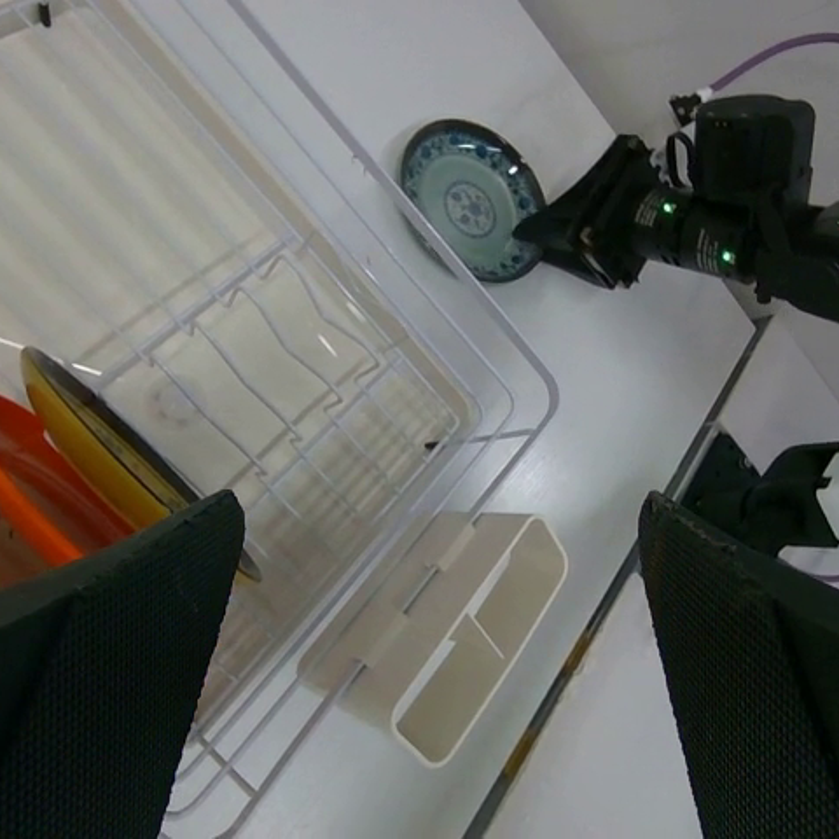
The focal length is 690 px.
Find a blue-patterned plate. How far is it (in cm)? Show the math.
Location: (465, 175)
Endpoints: (421, 128), (538, 261)
Span in the image = sqrt((538 - 421)^2 + (261 - 128)^2) = 177 px
Physical span: about 14.9 cm
Distance from the camera = focal length * physical span / span in the image = 690 * 14.9 / 177 = 58.1 cm
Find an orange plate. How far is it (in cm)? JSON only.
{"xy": [37, 490], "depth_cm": 26.1}
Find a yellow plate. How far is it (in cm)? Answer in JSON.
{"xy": [119, 464], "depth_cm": 26.0}
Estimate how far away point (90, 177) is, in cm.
42.0
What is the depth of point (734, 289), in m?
0.79
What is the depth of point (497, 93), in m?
0.65
